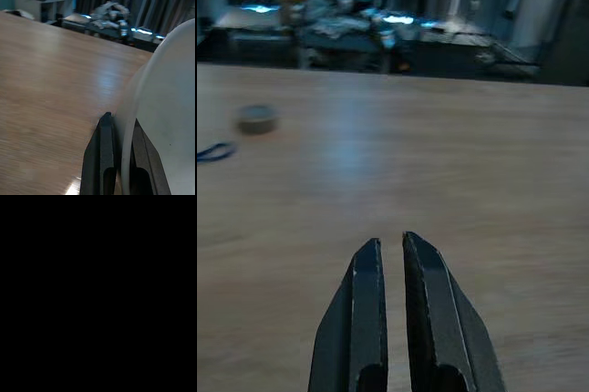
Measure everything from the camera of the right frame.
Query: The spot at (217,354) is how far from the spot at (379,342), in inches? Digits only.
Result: 7.4
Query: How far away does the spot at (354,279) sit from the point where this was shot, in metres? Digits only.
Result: 0.088
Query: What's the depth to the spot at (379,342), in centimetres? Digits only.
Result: 7.0
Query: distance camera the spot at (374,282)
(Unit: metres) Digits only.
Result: 0.086
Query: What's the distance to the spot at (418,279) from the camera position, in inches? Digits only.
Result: 3.3
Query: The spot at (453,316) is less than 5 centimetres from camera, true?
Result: No.
